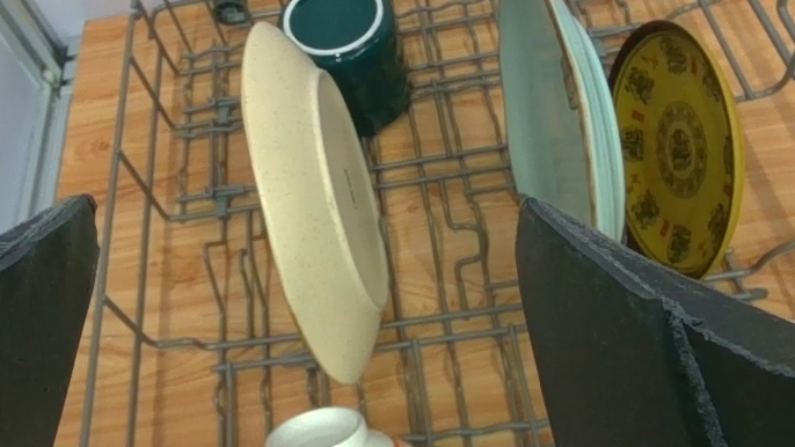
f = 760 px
1. If you cut the photo in half but wanted to keep the part of the yellow patterned plate at column 672, row 93, which half would you keep, right or left?
right
2. Suppose the yellow patterned plate at column 672, row 93 gets flicked horizontally so it leaves the picture as soon as possible. Does it go left or right?
right
